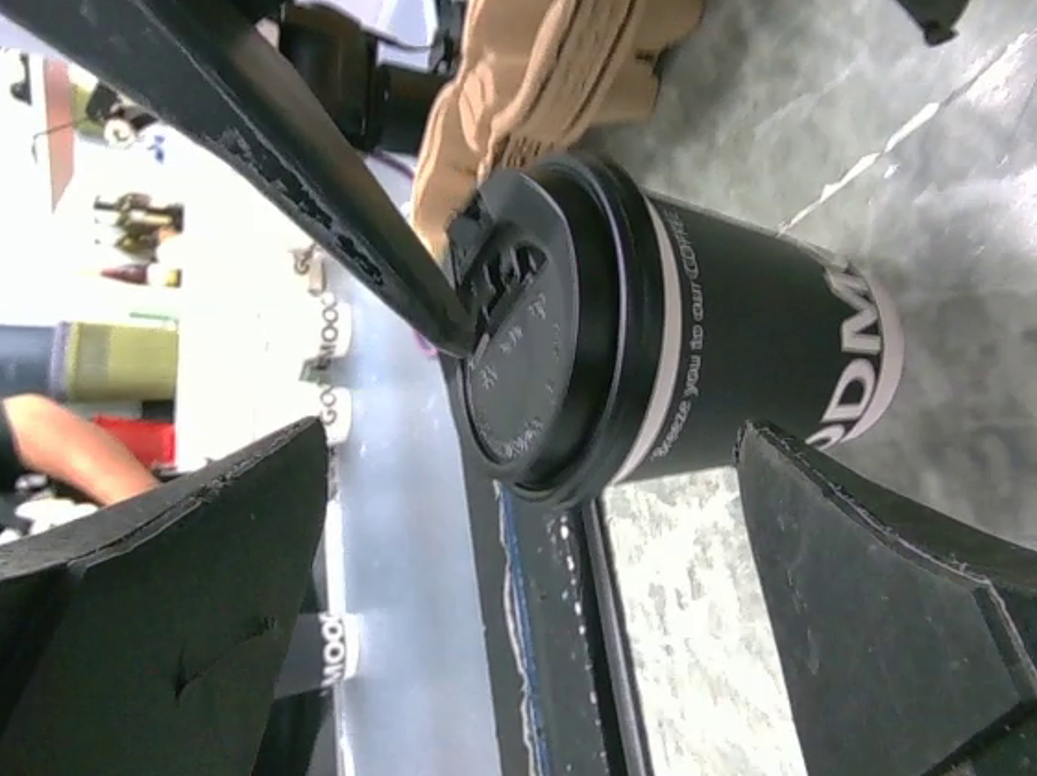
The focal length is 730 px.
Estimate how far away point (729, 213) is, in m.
0.287
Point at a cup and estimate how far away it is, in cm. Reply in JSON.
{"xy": [649, 322], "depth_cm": 15.3}
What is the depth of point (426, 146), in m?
0.401
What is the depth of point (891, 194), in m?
0.223
